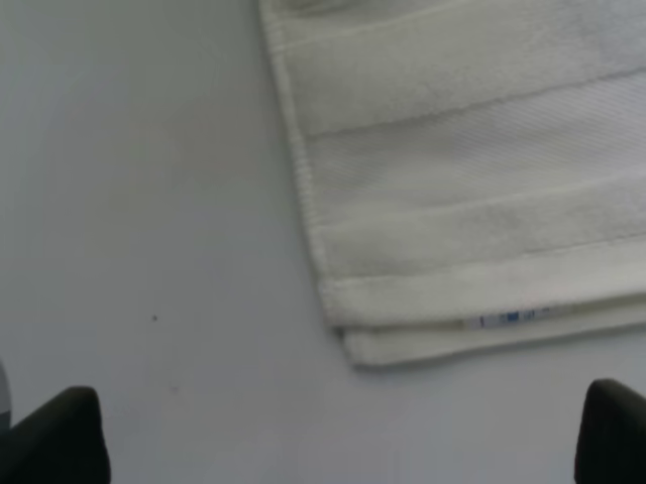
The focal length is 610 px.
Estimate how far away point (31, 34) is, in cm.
20.7
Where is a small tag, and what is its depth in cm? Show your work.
Location: (512, 318)
Opposite edges: (465, 325), (570, 310)
Span in pixels = sqrt((570 - 465)^2 + (325 - 310)^2) = 106 px
Real span: about 3.3 cm
Distance from the camera = focal length * real span / span in pixels = 610 * 3.3 / 106 = 19.0 cm
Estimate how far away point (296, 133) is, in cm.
20.0
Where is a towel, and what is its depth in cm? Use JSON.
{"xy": [467, 140], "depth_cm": 19.2}
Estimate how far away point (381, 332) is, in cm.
20.7
